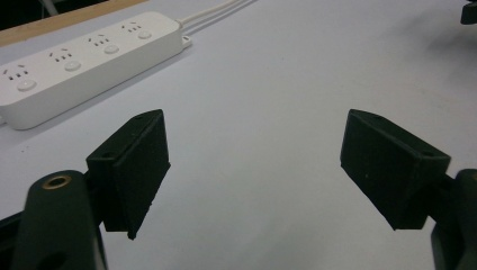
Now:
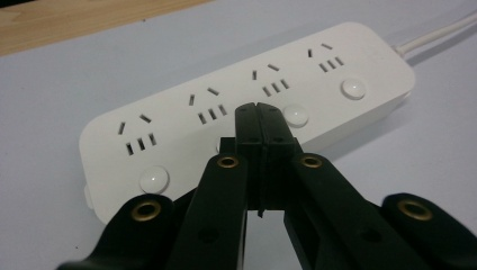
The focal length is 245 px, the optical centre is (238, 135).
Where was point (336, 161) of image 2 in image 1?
[152, 76]
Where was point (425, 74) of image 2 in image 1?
[207, 34]
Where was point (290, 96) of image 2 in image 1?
[109, 43]
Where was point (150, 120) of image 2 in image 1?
[23, 66]
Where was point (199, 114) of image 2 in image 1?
[55, 58]
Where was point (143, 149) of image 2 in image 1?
[19, 76]
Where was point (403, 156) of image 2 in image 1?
[191, 67]
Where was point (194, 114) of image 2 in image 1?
[52, 59]
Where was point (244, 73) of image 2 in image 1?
[83, 40]
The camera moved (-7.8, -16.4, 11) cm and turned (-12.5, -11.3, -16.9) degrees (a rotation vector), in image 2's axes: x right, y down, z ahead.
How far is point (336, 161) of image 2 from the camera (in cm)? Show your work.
In image 1: (152, 76)
Lens distortion: small
Corrected for the turn = (152, 76) rotated by (12.5, 11.3, 16.9) degrees = (227, 3)
Disparity in y = 3 - 161 = -158 px
Pixels from centre = 3 - 135 = -132 px
Depth = (focal length · move down - pixels from centre · move ahead) / disparity = (245 · (-16.4) - (-132) · 11) / (-158) = (-4018 - (-1452)) / (-158) = -2566 / (-158) = 16.2 cm
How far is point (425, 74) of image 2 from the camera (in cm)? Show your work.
In image 1: (207, 34)
Lens distortion: small
Corrected for the turn = (207, 34) rotated by (12.5, 11.3, 16.9) degrees = (298, -34)
Disparity in x = 298 - 425 = -127 px
Pixels from centre = 298 - 238 = 60 px
Depth = (focal length · move right - pixels from centre · move ahead) / disparity = (245 · (-7.8) - 60 · 11) / (-127) = (-1911 - 660) / (-127) = -2571 / (-127) = 20.2 cm
